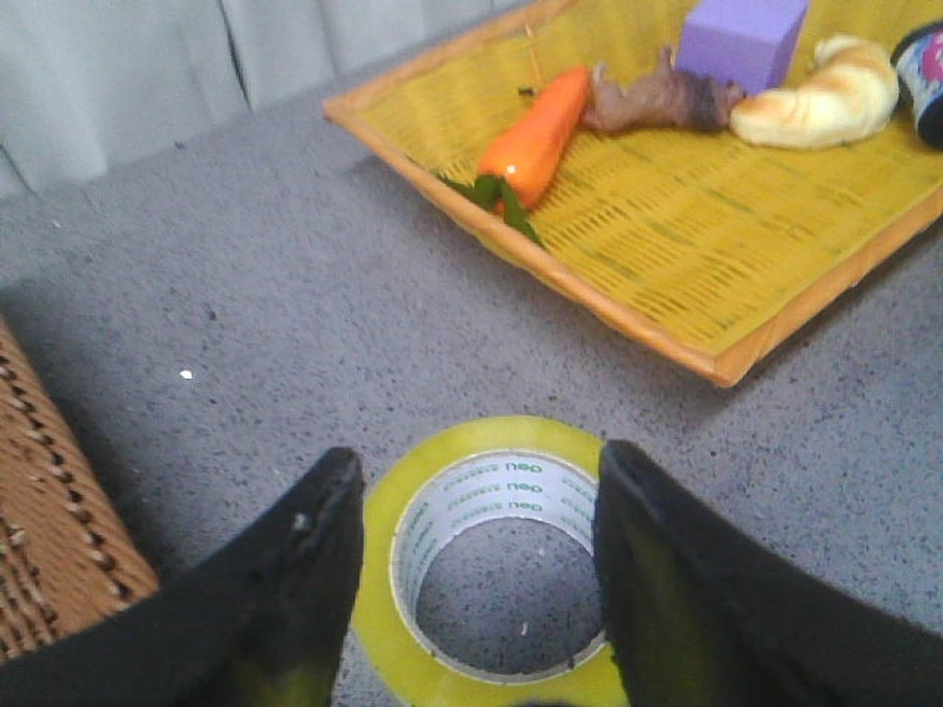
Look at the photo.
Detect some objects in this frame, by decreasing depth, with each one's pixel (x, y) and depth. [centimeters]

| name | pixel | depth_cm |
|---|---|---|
| brown ginger root | [669, 96] | 45.6 |
| purple box | [749, 43] | 44.2 |
| cream bread roll | [850, 93] | 42.6 |
| orange carrot | [528, 155] | 40.3 |
| yellow tray | [706, 251] | 39.5 |
| yellow tape roll | [464, 476] | 27.4 |
| brown wicker basket | [68, 561] | 25.9 |

